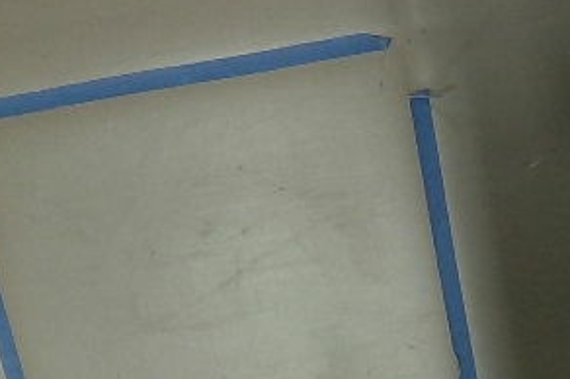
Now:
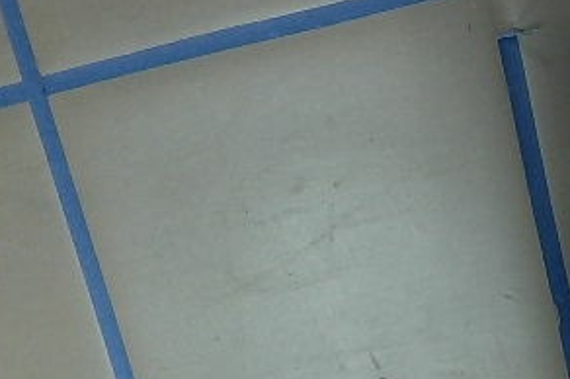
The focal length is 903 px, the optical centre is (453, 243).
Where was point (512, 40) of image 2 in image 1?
[423, 100]
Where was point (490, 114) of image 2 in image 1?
[400, 170]
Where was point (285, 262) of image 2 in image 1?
[191, 304]
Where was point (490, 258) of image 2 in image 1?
[394, 310]
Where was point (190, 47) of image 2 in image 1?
[102, 88]
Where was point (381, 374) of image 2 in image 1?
out of view
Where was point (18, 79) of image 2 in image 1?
out of view
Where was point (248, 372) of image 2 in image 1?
out of view
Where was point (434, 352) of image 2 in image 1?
out of view
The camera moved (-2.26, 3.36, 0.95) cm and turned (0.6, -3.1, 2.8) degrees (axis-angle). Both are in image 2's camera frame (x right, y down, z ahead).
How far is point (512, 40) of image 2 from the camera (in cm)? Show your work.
Match in image 1: (423, 100)
Lens distortion: small
With the camera's turn undone = (423, 100) rotated by (-0.6, 3.1, -2.8) degrees = (465, 110)
Disparity in y = 110 − 40 = 70 px
Pixels from centre = 110 − 243 = -133 px
Depth = (focal length × move down − pixels from centre × move ahead) / disparity = (903 × 3.36 − (-133) × 0.95) / 70 = (3034.08 − (-126.35)) / 70 = 3160.43 / 70 = 45.1 cm
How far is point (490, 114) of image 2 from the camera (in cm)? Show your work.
Match in image 1: (400, 170)
Lens distortion: small
With the camera's turn undone = (400, 170) rotated by (-0.6, 3.1, -2.8) degrees = (446, 181)
Disparity in y = 181 − 114 = 67 px
Pixels from centre = 181 − 243 = -62 px
Depth = (focal length × move down − pixels from centre × move ahead) / disparity = (903 × 3.36 − (-62) × 0.95) / 67 = (3034.08 − (-58.9)) / 67 = 3092.98 / 67 = 46.2 cm
